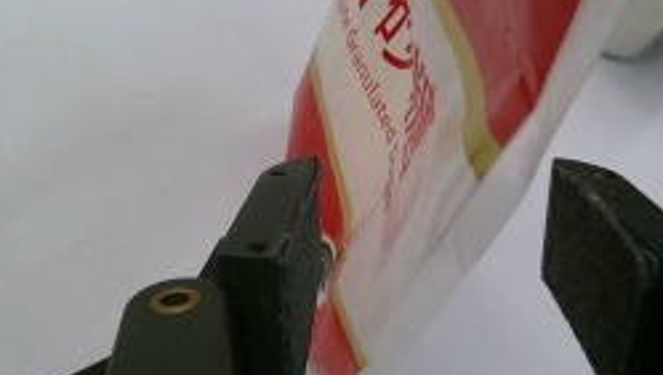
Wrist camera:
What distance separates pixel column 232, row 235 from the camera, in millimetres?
82 millimetres
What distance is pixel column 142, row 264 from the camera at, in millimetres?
200 millimetres
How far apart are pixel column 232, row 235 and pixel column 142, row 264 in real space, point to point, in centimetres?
12.9 centimetres
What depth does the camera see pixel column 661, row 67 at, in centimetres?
30.9 centimetres
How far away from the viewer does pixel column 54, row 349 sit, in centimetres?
18.1 centimetres
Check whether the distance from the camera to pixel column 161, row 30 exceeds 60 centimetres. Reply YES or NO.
NO
